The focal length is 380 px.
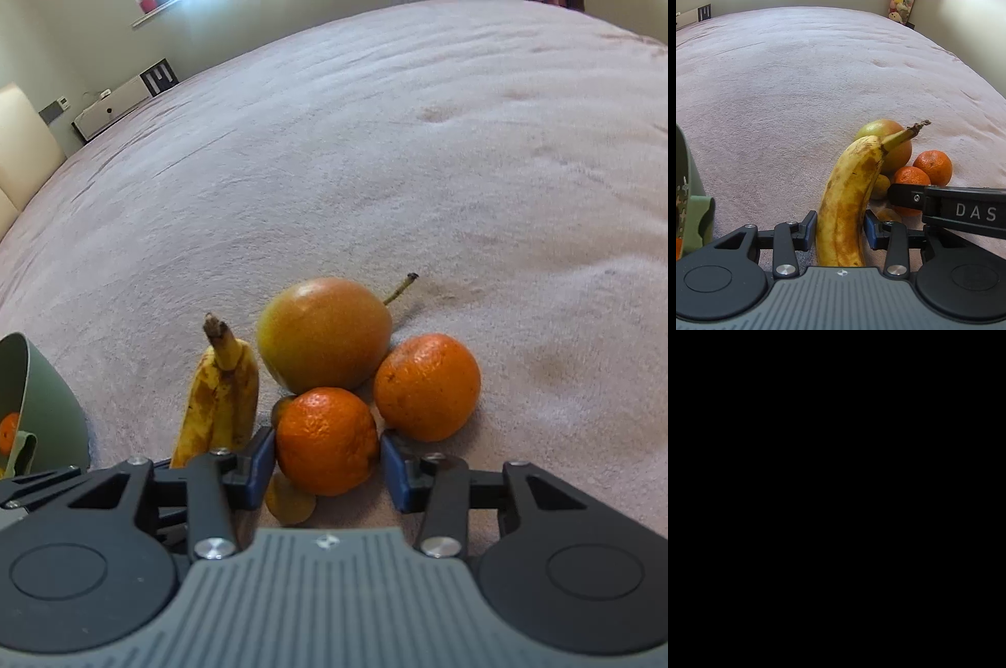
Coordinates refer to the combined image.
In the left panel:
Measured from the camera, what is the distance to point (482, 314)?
0.196 m

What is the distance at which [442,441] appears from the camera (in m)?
0.165

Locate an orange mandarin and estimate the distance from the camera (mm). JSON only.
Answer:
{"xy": [327, 439], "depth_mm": 130}

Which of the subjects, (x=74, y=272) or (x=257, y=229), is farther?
(x=74, y=272)

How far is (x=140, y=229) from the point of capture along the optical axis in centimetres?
42.3

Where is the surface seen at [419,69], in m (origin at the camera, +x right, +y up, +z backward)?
(0.123, 0.381, -0.451)

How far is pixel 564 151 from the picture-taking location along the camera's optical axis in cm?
25.2

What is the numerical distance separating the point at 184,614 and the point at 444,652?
34 mm

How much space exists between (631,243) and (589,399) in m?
0.117

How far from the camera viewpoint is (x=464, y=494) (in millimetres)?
76

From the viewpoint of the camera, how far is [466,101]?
0.347 metres

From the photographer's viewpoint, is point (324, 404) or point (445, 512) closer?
point (445, 512)

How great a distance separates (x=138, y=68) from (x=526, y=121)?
2.220 m

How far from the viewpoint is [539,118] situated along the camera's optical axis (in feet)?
0.953

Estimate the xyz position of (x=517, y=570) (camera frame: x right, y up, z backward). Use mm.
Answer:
(30, -37, -48)

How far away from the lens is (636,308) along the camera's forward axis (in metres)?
0.162

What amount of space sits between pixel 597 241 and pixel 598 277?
3.2cm

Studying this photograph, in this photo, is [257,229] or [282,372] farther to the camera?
[257,229]

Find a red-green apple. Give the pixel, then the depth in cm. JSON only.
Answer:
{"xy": [321, 338], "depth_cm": 17.4}
